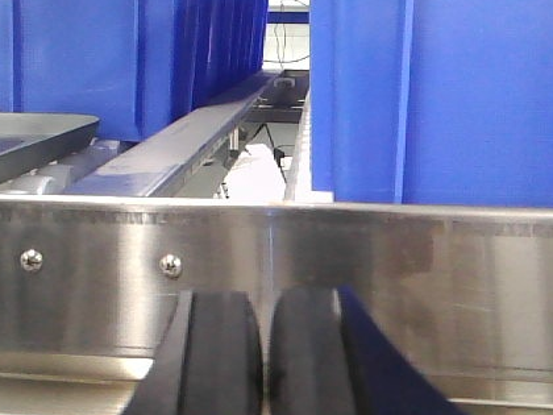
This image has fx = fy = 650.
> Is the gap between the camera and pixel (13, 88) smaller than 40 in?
Yes.
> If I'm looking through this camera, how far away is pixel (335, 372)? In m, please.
Approximately 0.090 m.
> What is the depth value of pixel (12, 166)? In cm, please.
Approximately 32.8 cm.
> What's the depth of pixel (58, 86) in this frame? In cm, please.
Approximately 51.4 cm.
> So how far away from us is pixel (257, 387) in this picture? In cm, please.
Approximately 9.5 cm.
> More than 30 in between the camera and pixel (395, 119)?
No.
